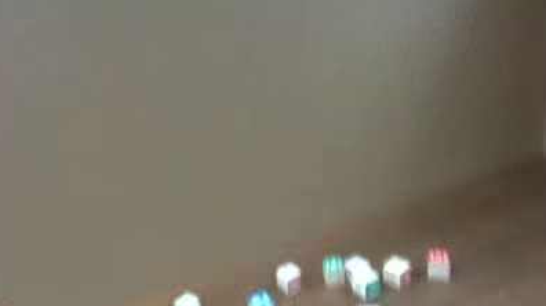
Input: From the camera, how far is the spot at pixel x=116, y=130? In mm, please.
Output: 635 mm.
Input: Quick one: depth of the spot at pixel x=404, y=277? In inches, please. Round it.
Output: 27 in.
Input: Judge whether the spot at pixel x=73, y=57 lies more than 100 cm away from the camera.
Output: No.
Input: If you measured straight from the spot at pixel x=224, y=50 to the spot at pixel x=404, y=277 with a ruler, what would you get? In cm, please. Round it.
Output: 43 cm.
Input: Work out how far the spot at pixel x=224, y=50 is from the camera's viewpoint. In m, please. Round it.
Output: 0.68 m.
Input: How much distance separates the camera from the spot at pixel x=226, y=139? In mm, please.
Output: 720 mm.
